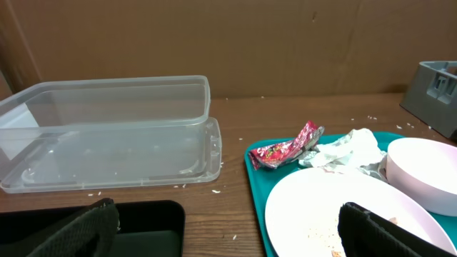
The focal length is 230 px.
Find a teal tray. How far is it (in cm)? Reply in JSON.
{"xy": [264, 178], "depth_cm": 34.7}
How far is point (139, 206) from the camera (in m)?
0.255
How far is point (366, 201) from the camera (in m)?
0.296
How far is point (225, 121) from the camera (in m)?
0.506
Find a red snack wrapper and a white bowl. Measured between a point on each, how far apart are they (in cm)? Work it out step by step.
Red snack wrapper: at (270, 156), depth ≈ 36.5 cm
White bowl: at (421, 168), depth ≈ 34.8 cm
Difference in the image plane ≈ 22.9 cm
Depth difference = 36.5 - 34.8 = 1.7 cm
Distance = √(difference in the image plane² + depth difference²) = √(22.9² + 1.7²) = 23.0 cm
